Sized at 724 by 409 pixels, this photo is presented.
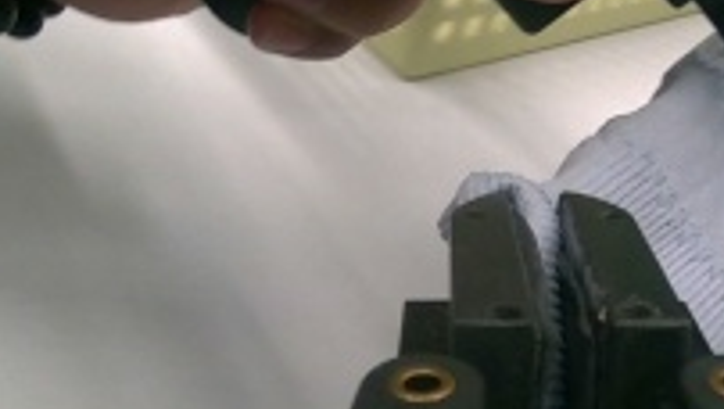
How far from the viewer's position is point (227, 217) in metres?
0.240

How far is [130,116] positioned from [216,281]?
77 mm

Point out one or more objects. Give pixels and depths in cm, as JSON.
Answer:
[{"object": "yellow basket", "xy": [460, 34], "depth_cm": 30.7}, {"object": "white worktop", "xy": [123, 278], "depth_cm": 21.8}]

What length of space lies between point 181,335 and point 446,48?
0.161 metres

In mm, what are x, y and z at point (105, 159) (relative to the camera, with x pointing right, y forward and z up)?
(-77, 250, 14)

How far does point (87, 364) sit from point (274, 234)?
0.064 metres

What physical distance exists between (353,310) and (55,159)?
0.334 ft

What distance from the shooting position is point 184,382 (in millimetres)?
196

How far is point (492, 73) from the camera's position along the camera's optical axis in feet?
1.064

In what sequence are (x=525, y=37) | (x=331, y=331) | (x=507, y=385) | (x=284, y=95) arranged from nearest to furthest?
(x=507, y=385) < (x=331, y=331) < (x=284, y=95) < (x=525, y=37)

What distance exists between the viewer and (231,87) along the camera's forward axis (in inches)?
11.31

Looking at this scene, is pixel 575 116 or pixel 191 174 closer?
pixel 191 174

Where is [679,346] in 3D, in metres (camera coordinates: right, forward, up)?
(0.031, 0.072, -0.014)

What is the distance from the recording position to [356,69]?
0.310 meters

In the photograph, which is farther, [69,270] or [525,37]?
[525,37]

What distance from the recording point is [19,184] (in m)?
0.237

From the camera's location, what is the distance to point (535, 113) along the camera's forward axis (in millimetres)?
308

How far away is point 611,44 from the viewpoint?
1.189 ft
